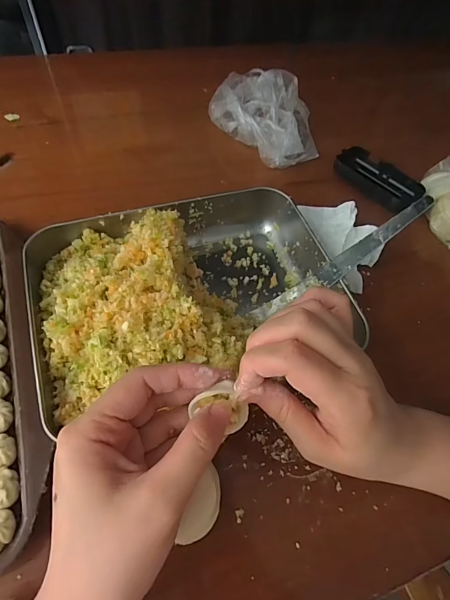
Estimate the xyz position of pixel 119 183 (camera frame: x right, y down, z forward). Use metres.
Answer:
(-0.128, -0.141, 0.422)

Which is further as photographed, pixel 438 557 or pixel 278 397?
pixel 438 557

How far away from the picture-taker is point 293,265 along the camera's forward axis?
1.181 ft

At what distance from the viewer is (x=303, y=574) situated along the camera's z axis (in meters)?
0.237

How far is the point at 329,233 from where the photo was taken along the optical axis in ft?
1.240

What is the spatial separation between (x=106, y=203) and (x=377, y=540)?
40.3 centimetres

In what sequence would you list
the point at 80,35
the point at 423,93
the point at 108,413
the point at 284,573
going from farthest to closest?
the point at 423,93 > the point at 80,35 > the point at 284,573 > the point at 108,413

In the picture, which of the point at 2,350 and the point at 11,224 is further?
the point at 11,224

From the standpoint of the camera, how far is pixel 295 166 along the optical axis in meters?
0.462

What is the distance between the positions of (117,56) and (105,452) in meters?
0.716

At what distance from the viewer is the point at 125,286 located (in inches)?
10.14

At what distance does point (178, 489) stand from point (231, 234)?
276mm

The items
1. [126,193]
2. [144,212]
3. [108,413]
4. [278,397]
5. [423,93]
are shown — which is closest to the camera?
[108,413]

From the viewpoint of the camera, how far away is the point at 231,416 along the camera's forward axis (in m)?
0.203

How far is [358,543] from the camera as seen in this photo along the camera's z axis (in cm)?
24.9

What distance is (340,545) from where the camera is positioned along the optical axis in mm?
247

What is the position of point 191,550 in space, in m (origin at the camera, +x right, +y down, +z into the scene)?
(-0.023, 0.168, 0.234)

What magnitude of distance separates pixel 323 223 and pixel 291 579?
31.3cm

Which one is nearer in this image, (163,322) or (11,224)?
(163,322)

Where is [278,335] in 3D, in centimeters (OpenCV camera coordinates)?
(3.0, 2.0, 19.5)

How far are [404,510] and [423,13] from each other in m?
1.314

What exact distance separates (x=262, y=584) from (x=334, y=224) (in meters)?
0.318

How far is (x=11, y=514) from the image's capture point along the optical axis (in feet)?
0.739
